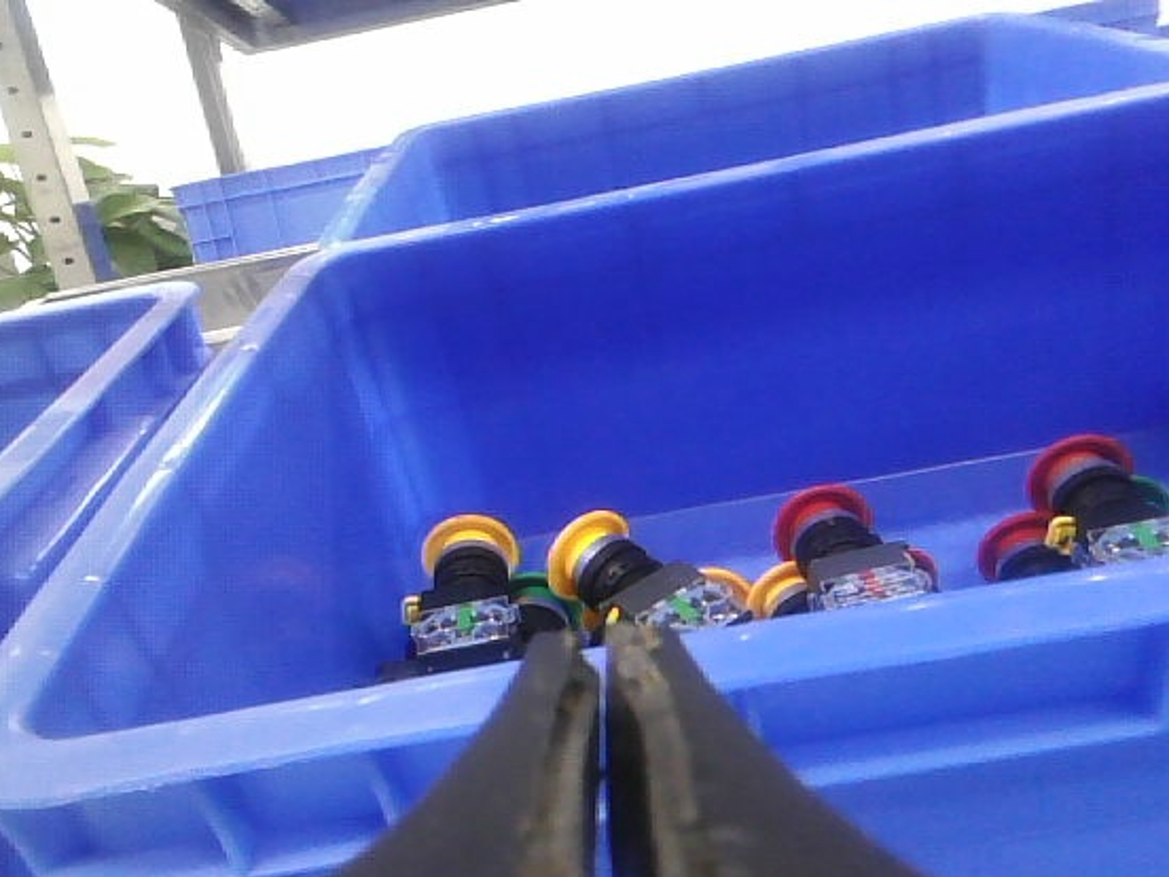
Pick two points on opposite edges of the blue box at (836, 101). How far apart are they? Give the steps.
Physical size ≈ 43.1 cm
Opposite edges: (350, 196), (1155, 39)
Apparent size = √((1155 − 350)² + (196 − 39)²) = 820 px
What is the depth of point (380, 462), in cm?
46.7
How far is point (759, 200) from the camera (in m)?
0.441
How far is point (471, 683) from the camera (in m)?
0.178
